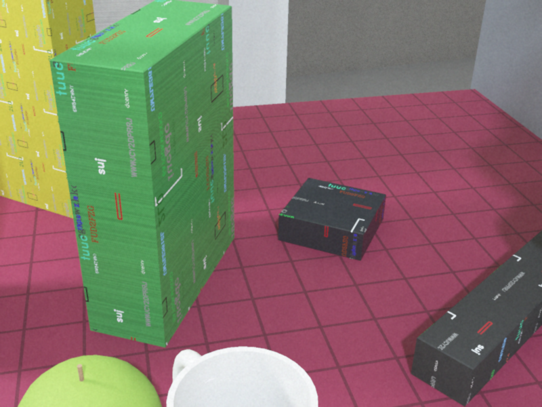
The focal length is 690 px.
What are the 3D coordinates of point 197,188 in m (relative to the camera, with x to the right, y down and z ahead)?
(-0.054, -0.011, 0.503)

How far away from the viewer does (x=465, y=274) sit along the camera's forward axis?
0.58m

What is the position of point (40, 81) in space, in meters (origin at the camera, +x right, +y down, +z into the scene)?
(-0.194, -0.103, 0.577)

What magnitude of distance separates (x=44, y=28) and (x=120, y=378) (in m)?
0.31

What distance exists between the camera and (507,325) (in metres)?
0.47

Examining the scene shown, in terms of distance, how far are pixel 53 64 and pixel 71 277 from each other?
21.8 centimetres

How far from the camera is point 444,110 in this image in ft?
2.89

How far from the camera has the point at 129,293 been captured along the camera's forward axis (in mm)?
476

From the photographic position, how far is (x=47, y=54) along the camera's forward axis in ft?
1.83

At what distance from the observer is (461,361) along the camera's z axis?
438mm

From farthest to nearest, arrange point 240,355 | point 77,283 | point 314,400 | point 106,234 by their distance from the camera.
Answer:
1. point 77,283
2. point 106,234
3. point 240,355
4. point 314,400

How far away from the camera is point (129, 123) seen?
0.41m

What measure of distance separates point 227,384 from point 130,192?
0.461ft

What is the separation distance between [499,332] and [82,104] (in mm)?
309

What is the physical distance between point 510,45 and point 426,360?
53.3cm

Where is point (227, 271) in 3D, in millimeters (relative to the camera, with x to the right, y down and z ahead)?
(-37, 57, 574)

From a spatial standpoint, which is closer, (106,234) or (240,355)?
(240,355)

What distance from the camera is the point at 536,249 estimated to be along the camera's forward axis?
549 mm

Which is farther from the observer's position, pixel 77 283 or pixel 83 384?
pixel 77 283

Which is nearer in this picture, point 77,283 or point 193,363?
point 193,363

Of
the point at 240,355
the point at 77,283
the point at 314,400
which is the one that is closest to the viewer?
the point at 314,400

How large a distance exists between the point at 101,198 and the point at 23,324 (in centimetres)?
14.0

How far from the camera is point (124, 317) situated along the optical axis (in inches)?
19.26
